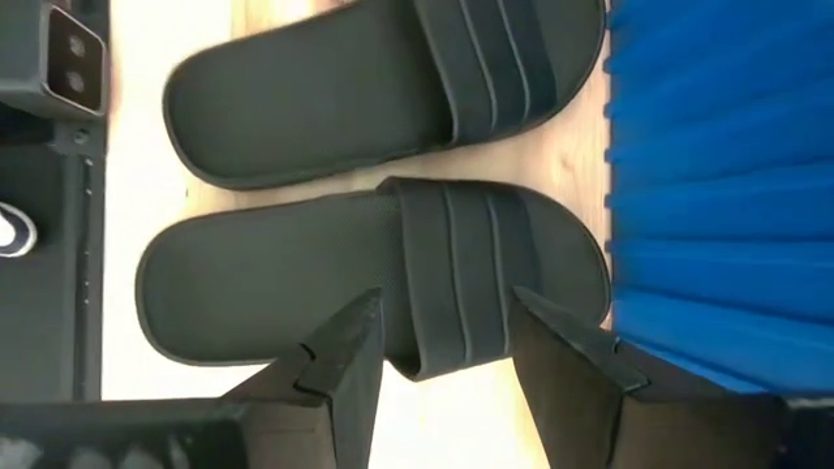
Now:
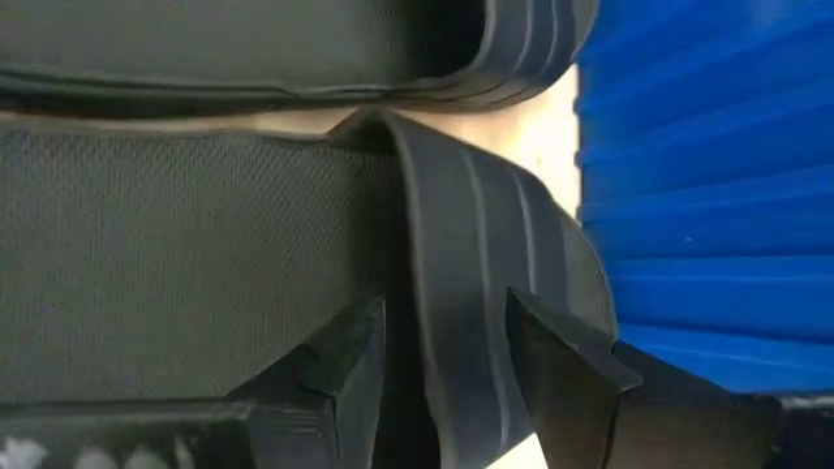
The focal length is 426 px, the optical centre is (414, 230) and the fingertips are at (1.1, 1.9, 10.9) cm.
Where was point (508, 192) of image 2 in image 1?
[485, 210]
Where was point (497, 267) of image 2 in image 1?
[466, 267]
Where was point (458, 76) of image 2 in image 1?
[453, 143]
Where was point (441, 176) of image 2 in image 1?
[426, 212]
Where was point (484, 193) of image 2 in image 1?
[456, 218]
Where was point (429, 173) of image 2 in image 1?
[417, 212]
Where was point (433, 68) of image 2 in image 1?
[442, 134]
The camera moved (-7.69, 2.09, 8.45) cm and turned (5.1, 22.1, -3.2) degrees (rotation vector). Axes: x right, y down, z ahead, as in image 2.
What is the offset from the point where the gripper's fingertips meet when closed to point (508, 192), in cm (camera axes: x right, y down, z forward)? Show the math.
Match in image 1: (485, 210)
Lens distortion: small
With the camera's turn undone = (485, 210) rotated by (-5.1, -22.1, 3.2) degrees = (318, 248)
Disparity in x = 318 - 508 = -190 px
Pixels from centre = 318 - 414 = -96 px
Depth = (focal length × move right - pixels from centre × move ahead) / disparity = (426 × (-7.69) - (-96) × 8.45) / (-190) = (-3275.94 - (-811.2)) / (-190) = -2464.74 / (-190) = 13.0 cm
Right of the camera = (x - centre x) × depth / focal length = (508 - 414) × 13.0 / 426 = 2.9 cm
Down from the camera = (y - centre y) × depth / focal length = (192 - 230) × 13.0 / 426 = -1.2 cm
Offset = (right, down, depth) - fingertips = (2.9, -1.2, 13.0) - (1.1, 1.9, 10.9) = (1.8, -3.1, 2.1) cm
Would the fingertips close on that exact spot? no
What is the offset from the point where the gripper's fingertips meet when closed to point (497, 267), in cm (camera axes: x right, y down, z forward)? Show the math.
Match in image 1: (466, 267)
Lens distortion: small
With the camera's turn undone = (466, 267) rotated by (-5.1, -22.1, 3.2) degrees = (295, 306)
Disparity in x = 295 - 497 = -202 px
Pixels from centre = 295 - 414 = -119 px
Depth = (focal length × move right - pixels from centre × move ahead) / disparity = (426 × (-7.69) - (-119) × 8.45) / (-202) = (-3275.94 - (-1005.55)) / (-202) = -2270.39 / (-202) = 11.2 cm
Right of the camera = (x - centre x) × depth / focal length = (497 - 414) × 11.2 / 426 = 2.2 cm
Down from the camera = (y - centre y) × depth / focal length = (267 - 230) × 11.2 / 426 = 1.0 cm
Offset = (right, down, depth) - fingertips = (2.2, 1.0, 11.2) - (1.1, 1.9, 10.9) = (1.1, -0.9, 0.3) cm
Would the fingertips close on that exact spot? maybe
